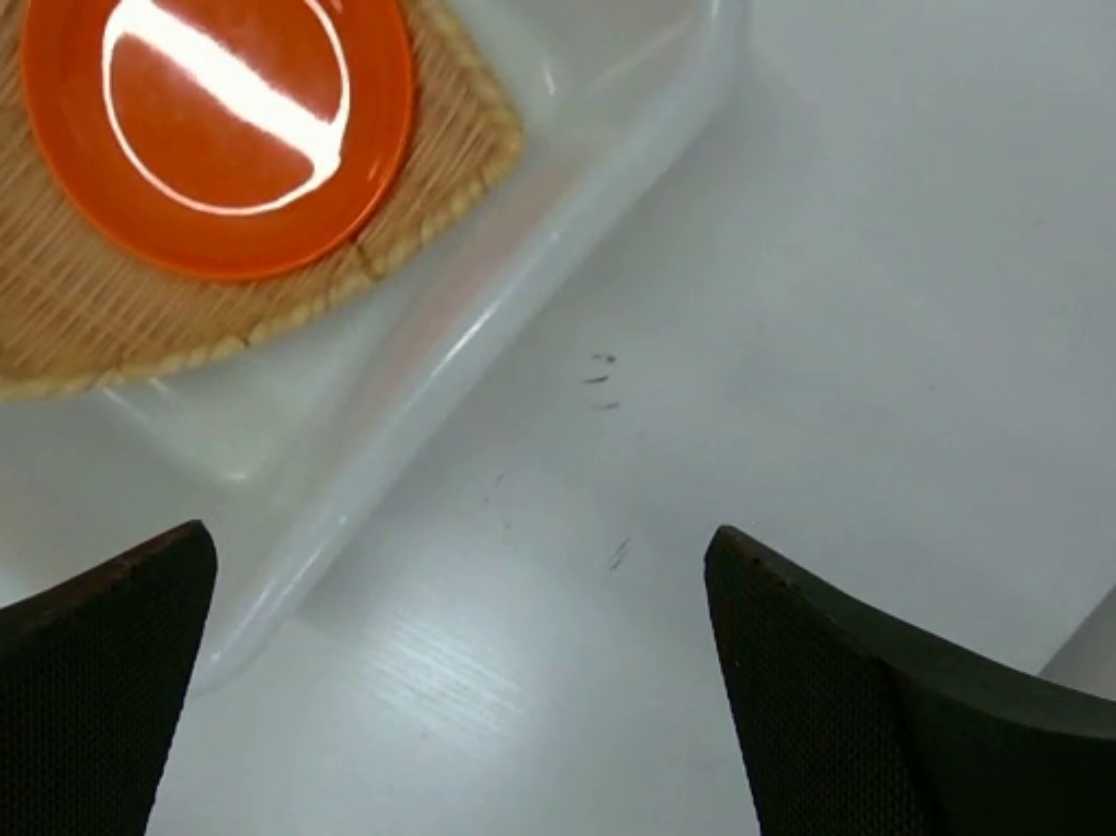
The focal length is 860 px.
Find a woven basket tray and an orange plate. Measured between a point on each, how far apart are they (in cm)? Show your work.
Woven basket tray: at (70, 315), depth ≈ 33.6 cm
Orange plate: at (217, 60), depth ≈ 33.8 cm
Offset in the image plane ≈ 11.7 cm
Depth offset = 33.8 - 33.6 = 0.2 cm
Straight-line distance = √(offset in the image plane² + depth offset²) = √(11.7² + 0.2²) = 11.7 cm
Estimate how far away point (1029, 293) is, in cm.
40.5
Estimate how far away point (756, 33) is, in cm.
37.0
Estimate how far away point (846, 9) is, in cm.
37.0
